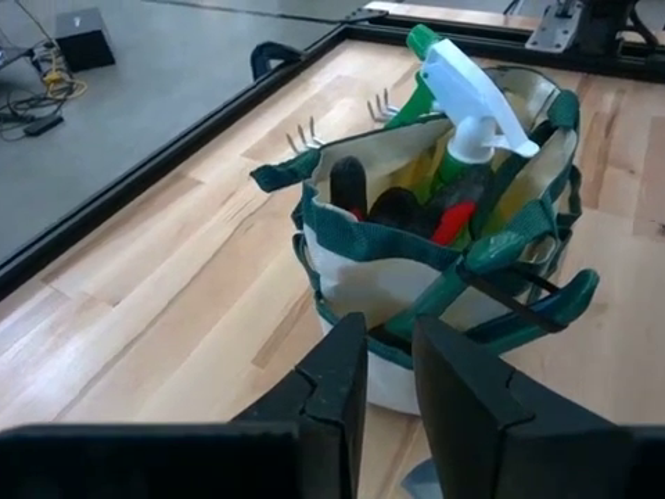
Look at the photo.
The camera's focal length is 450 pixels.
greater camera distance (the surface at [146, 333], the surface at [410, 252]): surface at [146, 333]
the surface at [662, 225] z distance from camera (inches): 14.4
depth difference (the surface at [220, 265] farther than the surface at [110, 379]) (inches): 2.7
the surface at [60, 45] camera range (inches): 111.9
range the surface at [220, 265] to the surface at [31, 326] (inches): 6.0
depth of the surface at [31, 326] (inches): 14.2
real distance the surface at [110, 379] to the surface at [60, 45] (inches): 128.1
